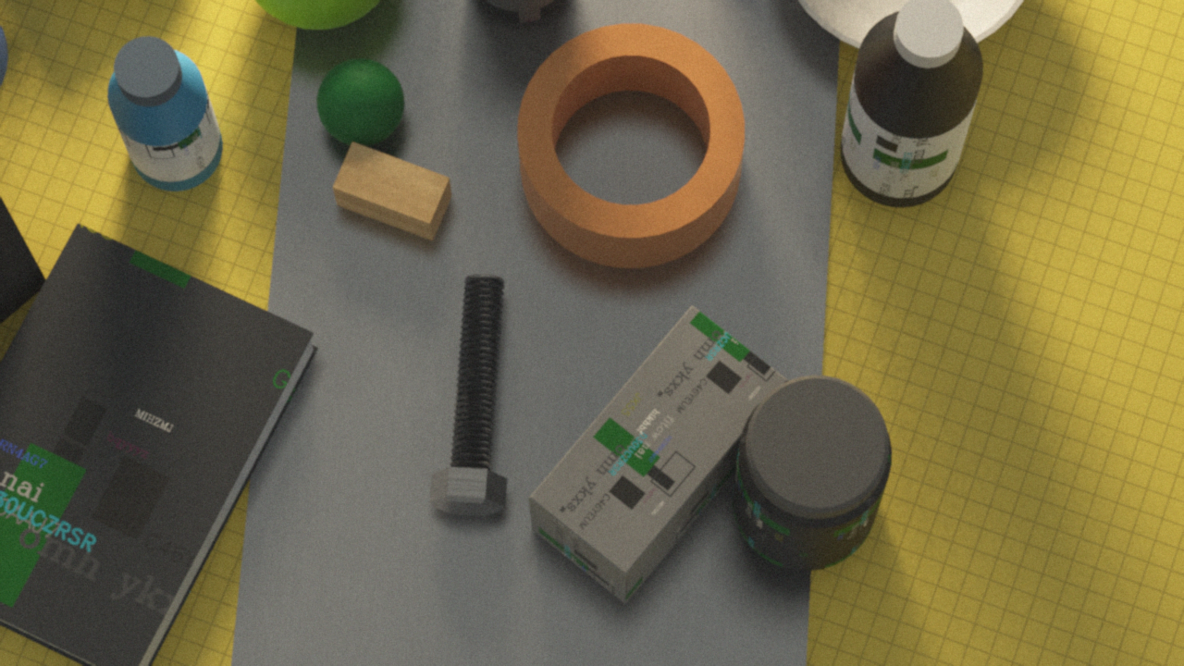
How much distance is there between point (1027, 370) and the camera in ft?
5.33

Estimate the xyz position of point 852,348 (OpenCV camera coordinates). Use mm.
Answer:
(126, 7, 1630)

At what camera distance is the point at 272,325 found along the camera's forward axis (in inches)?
63.23

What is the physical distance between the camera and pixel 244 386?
5.241 ft

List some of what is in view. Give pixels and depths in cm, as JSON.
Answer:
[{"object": "jar", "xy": [810, 473], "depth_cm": 149.3}, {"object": "box", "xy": [653, 455], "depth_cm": 154.7}]

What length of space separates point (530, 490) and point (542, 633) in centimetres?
6.9

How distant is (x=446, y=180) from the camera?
162.5cm

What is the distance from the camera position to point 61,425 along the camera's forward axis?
1.59m

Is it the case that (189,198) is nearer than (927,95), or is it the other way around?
(927,95)

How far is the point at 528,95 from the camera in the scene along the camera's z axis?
161.5 cm

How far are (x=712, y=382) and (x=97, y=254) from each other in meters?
0.30

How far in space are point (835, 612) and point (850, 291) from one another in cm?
15.9

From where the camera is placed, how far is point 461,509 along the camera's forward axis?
1.59 meters

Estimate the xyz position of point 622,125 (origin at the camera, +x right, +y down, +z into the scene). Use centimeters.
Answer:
(1.5, -10.2, 166.2)

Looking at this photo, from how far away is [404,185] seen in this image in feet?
5.33

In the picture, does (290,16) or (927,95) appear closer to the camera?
(927,95)

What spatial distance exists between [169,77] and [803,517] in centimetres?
35.5
